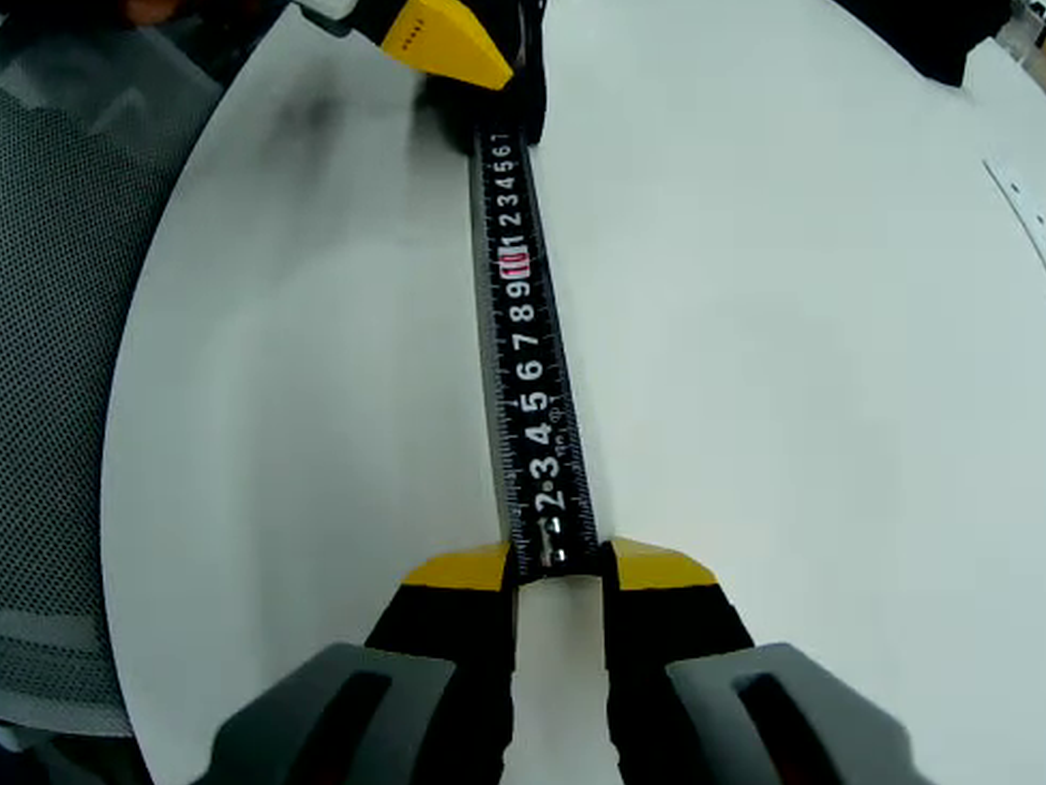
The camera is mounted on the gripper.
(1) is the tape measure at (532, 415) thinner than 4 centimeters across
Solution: Yes
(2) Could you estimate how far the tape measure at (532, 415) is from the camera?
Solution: Looks like 5 inches.
